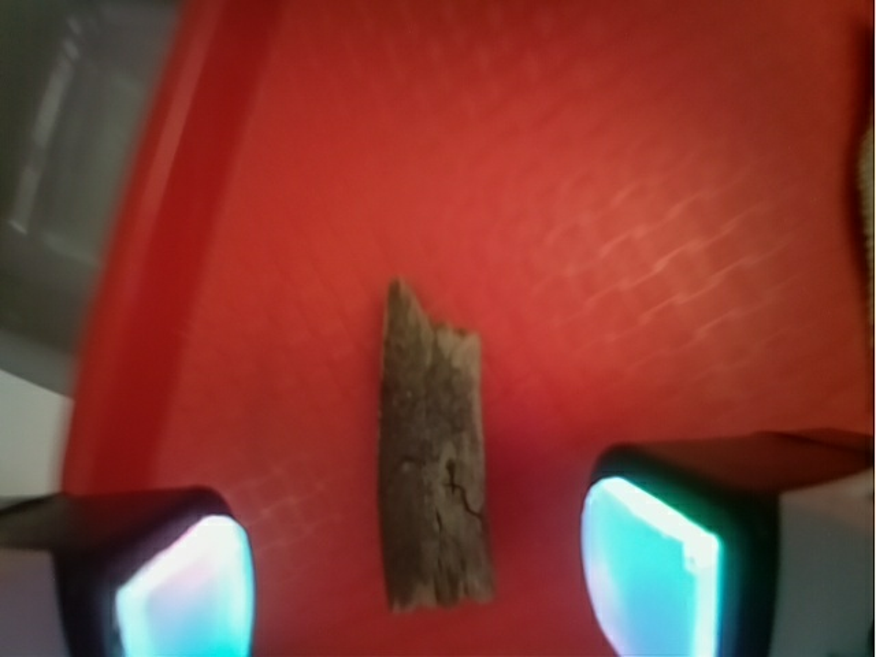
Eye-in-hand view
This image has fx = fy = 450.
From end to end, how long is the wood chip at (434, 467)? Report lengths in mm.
Estimated 62 mm.
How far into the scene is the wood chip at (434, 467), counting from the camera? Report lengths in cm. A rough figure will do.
It's about 9 cm away.
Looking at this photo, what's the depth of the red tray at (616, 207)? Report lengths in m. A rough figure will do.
0.10 m, roughly.
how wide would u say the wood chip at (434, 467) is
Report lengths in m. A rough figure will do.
About 0.02 m.
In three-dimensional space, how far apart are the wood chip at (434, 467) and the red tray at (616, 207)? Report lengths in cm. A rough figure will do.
About 7 cm apart.
